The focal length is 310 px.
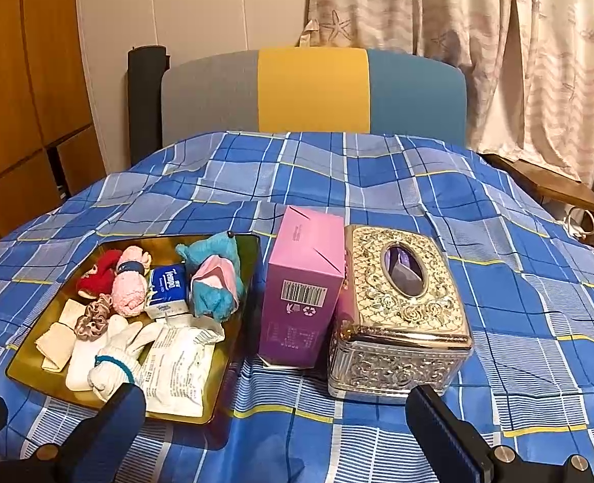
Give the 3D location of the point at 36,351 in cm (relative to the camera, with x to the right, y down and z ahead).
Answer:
(-32.5, 12.3, 27.3)

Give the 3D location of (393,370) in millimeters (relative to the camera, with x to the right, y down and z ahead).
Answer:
(81, 102, 232)

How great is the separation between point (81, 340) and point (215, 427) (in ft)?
0.727

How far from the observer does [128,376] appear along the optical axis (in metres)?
0.251

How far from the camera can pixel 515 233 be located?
0.526 m

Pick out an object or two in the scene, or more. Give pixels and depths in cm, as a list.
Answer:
- ornate metal tissue box (400,308): 23.5 cm
- purple carton (303,288): 23.8 cm
- chair (313,89): 97.6 cm
- tray (33,359): 26.5 cm

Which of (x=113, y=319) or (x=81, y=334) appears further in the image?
(x=113, y=319)

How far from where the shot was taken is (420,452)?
0.706 ft

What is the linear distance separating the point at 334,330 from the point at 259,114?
0.930 meters

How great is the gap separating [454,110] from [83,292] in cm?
119.1

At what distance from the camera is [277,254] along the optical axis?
0.240 m

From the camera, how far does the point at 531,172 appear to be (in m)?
0.928

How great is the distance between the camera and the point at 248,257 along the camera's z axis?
0.417 metres

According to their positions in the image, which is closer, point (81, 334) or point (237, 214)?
point (81, 334)

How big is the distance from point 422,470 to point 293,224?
0.809 feet

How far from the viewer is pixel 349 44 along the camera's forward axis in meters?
1.058

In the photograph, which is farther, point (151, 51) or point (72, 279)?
point (151, 51)

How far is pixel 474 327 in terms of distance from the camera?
0.349 meters
